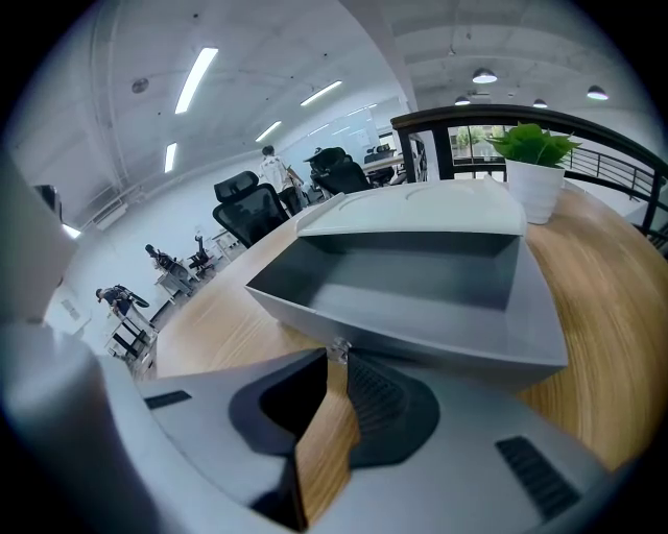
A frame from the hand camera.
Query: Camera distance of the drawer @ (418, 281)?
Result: Around 0.160 metres.
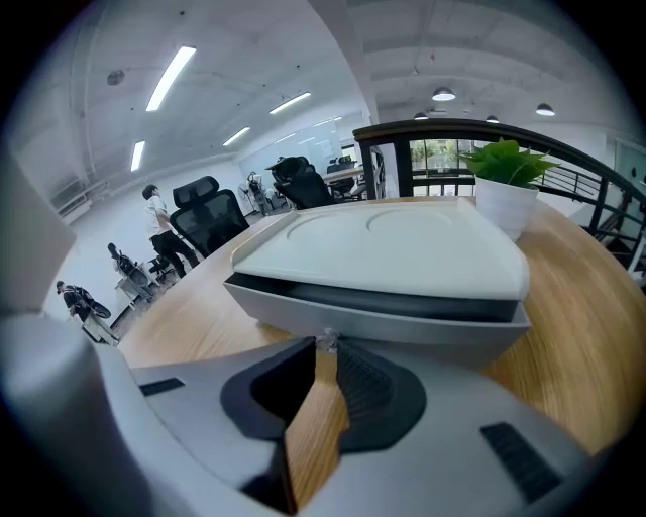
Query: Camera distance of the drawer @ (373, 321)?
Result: Around 0.098 metres.
